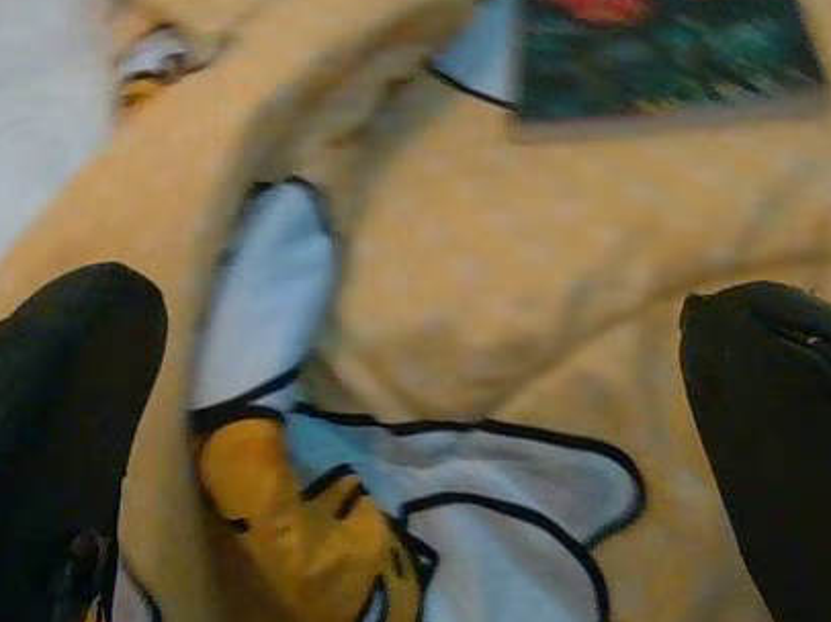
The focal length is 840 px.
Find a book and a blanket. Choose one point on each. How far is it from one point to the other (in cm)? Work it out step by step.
Book: pixel (662, 17), depth: about 44.4 cm
Blanket: pixel (420, 504), depth: about 37.2 cm
Gap in the image plane: about 27.2 cm
Depth gap = 44.4 - 37.2 = 7.2 cm
Total distance = sqrt(gap in the image plane^2 + depth gap^2) = sqrt(27.2^2 + 7.2^2) = 28.1 cm
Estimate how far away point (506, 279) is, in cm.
36.0
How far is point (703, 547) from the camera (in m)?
0.341
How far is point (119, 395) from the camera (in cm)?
9.1
